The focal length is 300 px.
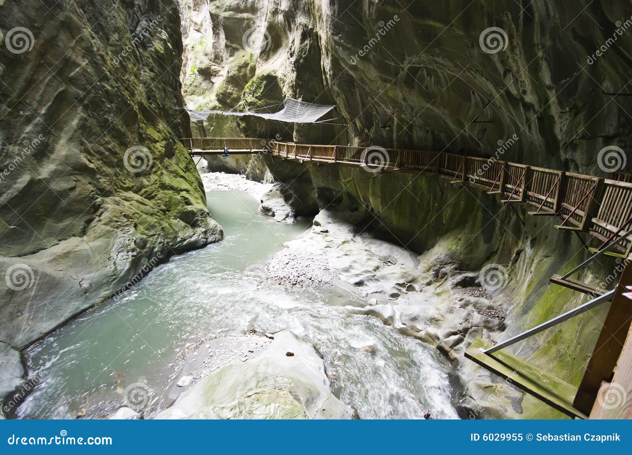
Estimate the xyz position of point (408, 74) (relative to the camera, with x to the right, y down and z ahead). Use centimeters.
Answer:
(344, -571, 1107)

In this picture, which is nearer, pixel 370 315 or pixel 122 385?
pixel 122 385

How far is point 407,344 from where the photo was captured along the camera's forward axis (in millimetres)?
9070

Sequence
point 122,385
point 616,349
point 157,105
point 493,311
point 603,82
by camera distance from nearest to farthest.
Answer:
1. point 616,349
2. point 603,82
3. point 122,385
4. point 493,311
5. point 157,105

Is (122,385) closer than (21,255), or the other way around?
(122,385)

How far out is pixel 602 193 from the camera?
4.96 m

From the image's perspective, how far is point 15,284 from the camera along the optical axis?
9344mm

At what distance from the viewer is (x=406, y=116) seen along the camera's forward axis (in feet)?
43.1

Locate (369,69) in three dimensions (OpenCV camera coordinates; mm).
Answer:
(2165, -6359, 11906)

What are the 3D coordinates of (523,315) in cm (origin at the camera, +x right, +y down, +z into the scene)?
(547, 232, 780)

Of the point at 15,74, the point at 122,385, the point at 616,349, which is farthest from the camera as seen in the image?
the point at 15,74

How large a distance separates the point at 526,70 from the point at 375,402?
28.2 ft

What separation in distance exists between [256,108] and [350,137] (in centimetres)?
1153

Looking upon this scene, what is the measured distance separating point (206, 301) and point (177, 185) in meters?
8.54

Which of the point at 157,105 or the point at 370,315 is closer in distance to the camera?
the point at 370,315

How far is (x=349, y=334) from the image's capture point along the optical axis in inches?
371

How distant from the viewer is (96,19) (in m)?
13.4

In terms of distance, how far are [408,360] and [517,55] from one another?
8.25 metres

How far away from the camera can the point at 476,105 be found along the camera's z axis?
33.4 ft

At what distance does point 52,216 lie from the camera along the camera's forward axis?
440 inches

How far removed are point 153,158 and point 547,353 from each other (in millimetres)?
17898

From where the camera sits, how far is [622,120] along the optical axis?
18.4 ft

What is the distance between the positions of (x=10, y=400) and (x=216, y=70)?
127ft
